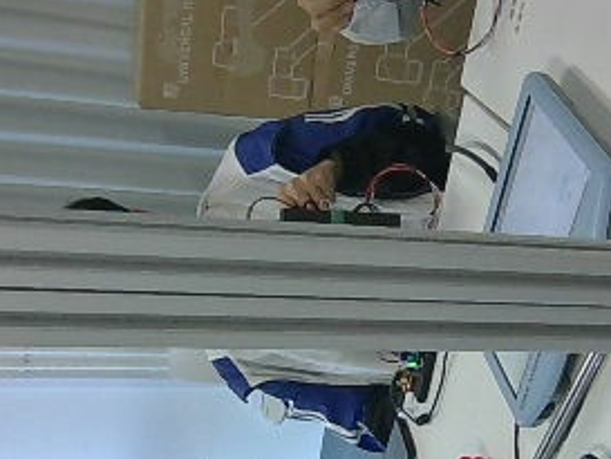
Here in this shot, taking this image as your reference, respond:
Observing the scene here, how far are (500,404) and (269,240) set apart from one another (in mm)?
664

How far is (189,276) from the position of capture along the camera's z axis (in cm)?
50.6

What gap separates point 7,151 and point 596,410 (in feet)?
9.17

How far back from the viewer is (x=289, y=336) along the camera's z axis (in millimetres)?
530

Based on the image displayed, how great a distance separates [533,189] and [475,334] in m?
0.47

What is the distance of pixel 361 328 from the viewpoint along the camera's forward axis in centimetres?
53.7

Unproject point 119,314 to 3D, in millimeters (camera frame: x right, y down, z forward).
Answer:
(-89, 41, 508)

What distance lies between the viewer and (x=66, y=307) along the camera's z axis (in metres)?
0.50

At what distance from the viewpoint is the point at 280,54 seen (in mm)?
2970

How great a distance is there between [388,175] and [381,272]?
0.82 m

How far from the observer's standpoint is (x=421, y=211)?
134.9 centimetres

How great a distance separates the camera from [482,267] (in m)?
0.54

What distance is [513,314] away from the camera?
553mm

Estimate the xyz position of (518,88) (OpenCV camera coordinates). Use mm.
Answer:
(228, -151, 1111)

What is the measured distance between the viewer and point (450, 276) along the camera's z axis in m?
0.54

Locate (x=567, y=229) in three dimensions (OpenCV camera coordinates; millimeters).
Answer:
(235, 0, 921)
